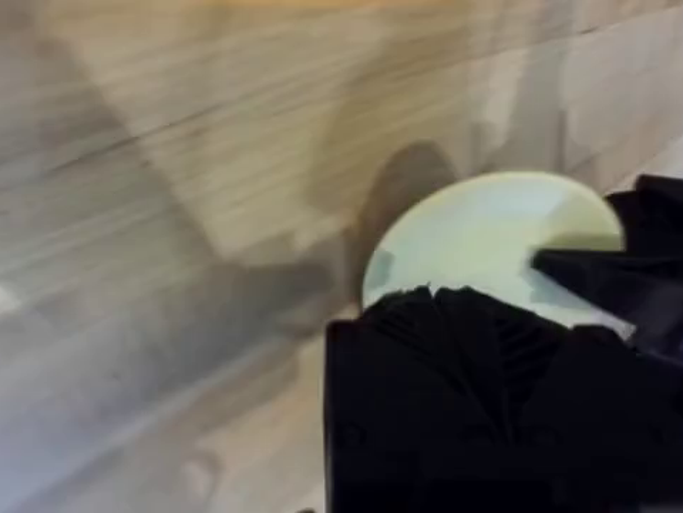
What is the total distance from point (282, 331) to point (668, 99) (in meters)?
0.492

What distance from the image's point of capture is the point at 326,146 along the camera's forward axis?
0.198 meters

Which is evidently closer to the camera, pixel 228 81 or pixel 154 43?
pixel 154 43

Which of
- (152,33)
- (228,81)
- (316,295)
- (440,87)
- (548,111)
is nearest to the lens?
(152,33)

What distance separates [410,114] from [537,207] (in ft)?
0.221

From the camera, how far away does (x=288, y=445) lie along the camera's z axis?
9.20 inches

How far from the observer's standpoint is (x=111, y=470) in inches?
6.70

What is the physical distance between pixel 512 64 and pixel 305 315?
0.583 feet

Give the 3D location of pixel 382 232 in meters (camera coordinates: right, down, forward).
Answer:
(0.018, -0.011, 0.241)

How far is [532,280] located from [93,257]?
0.165m

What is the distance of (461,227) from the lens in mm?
201

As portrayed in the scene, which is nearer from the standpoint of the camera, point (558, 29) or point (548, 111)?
point (558, 29)

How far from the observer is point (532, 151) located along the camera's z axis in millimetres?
330

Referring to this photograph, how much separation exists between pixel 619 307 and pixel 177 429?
0.186 meters

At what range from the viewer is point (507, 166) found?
12.28 inches

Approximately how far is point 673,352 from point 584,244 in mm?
61

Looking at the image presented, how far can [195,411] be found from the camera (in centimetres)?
18.9

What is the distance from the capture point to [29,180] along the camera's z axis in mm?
126

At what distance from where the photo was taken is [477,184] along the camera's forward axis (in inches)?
7.77

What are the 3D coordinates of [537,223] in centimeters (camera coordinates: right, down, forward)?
(7.6, -1.3, 20.8)

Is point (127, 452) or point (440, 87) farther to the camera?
point (440, 87)

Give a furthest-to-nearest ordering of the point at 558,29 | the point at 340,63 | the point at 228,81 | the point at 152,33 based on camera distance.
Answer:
the point at 558,29, the point at 340,63, the point at 228,81, the point at 152,33

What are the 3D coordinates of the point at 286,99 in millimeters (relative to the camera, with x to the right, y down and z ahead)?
(-19, -54, 177)
